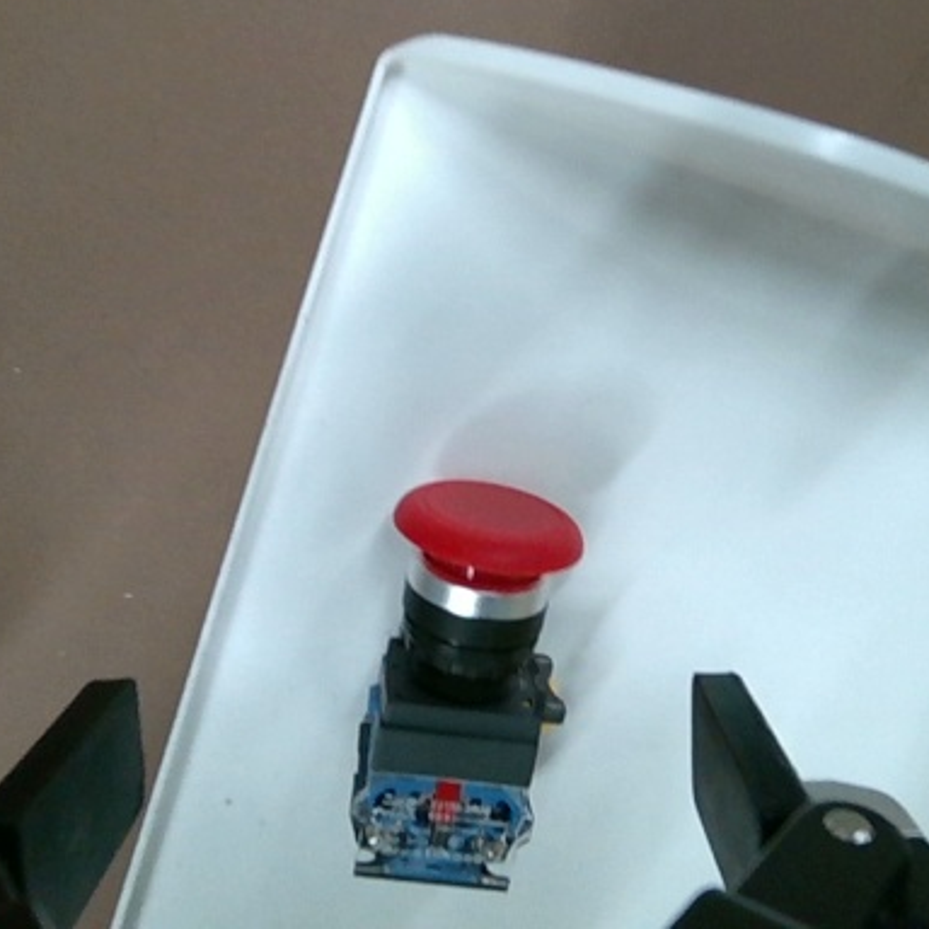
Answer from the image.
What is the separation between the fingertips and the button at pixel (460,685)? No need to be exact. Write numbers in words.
two centimetres
